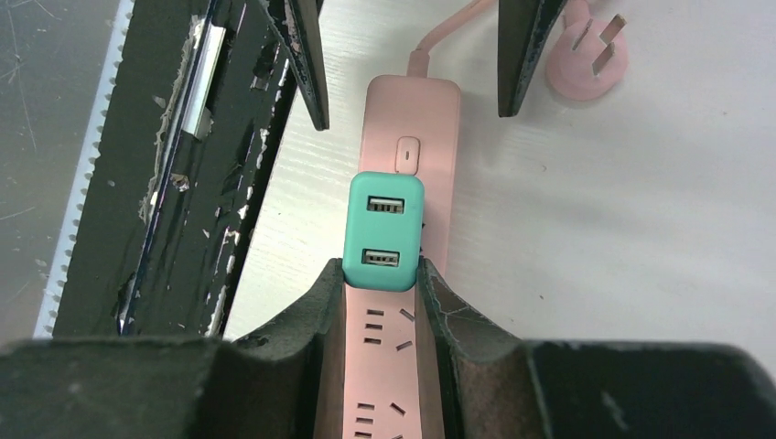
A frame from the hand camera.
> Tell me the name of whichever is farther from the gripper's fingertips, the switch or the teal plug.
the switch
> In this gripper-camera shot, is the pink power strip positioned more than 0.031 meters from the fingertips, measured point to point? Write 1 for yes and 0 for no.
1
